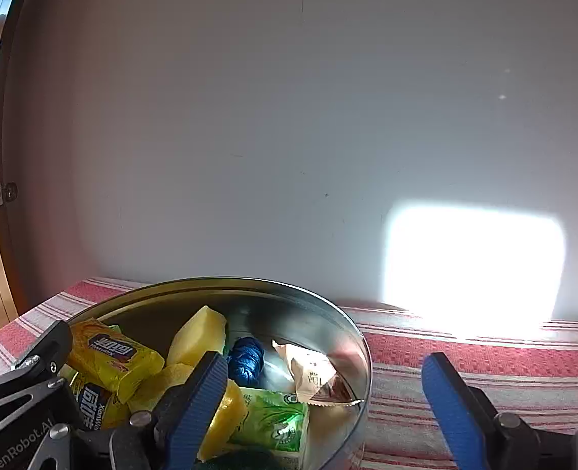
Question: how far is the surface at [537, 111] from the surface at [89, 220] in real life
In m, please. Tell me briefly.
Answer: About 0.716 meters, straight-line.

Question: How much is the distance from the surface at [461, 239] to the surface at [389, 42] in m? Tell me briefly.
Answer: Looks like 0.237 meters.

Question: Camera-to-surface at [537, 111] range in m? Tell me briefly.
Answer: Somewhere near 0.244 meters.

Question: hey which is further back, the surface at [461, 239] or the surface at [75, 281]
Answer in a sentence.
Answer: The surface at [75, 281] is more distant.

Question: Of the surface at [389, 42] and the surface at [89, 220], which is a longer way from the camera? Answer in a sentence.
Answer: I'd go with the surface at [89, 220].

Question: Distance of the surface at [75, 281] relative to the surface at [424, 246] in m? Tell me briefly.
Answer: Looks like 0.700 meters.

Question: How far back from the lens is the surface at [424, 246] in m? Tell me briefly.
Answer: Around 0.331 meters.

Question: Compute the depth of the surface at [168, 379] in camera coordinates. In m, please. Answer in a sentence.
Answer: The surface at [168, 379] sits about 0.171 meters away.

